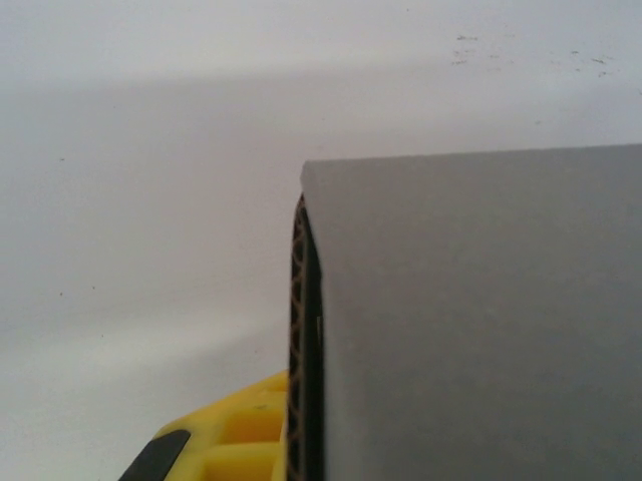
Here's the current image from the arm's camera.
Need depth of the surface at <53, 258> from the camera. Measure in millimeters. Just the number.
214
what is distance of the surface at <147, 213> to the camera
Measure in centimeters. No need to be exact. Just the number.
23
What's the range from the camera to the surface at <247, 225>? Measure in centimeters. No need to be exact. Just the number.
25
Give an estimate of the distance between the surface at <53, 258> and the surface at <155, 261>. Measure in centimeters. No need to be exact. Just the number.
5
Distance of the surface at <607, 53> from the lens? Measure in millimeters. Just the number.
384
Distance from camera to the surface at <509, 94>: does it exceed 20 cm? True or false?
True
